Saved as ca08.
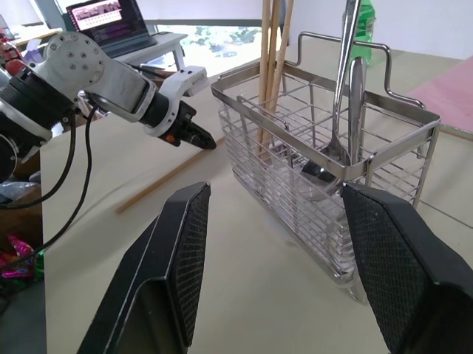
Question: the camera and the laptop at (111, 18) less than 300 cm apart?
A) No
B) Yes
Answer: B

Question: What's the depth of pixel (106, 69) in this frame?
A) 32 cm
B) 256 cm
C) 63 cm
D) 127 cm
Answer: A

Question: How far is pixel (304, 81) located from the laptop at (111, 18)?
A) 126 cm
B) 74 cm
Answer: A

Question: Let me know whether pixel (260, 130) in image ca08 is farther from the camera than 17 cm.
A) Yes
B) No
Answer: A

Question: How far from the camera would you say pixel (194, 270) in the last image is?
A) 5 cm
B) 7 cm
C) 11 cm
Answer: B

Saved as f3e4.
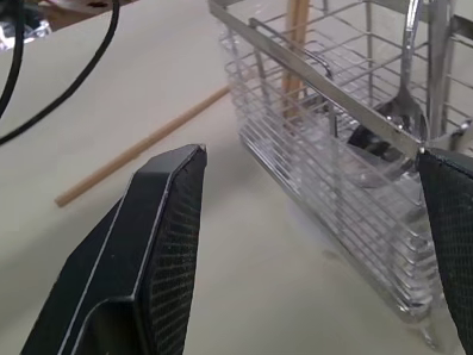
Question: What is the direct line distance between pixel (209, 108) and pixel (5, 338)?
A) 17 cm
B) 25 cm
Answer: B

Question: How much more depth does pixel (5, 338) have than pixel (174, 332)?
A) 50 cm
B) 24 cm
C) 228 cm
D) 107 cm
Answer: B

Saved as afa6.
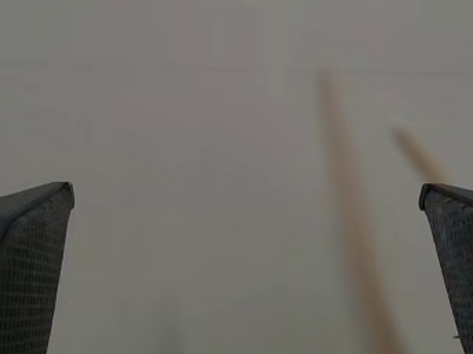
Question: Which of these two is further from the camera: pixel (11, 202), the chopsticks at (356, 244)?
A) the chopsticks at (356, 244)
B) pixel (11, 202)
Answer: A

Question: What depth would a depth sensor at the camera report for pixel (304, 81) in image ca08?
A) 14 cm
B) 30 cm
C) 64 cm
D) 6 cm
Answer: B

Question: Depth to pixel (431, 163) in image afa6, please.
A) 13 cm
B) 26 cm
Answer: B

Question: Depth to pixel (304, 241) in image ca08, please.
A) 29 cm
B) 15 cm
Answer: A

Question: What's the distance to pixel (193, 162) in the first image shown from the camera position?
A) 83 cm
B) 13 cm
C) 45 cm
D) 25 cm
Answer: C

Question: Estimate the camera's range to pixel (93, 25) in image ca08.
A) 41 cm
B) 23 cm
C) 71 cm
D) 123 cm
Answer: D

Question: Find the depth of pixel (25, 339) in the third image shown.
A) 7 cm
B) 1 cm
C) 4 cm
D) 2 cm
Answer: A

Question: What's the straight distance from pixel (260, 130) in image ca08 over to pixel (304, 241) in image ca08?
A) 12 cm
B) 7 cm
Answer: A

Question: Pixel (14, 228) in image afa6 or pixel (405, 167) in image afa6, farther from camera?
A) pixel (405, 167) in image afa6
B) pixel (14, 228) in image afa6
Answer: A

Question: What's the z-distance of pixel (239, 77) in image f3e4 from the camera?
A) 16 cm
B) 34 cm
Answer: B

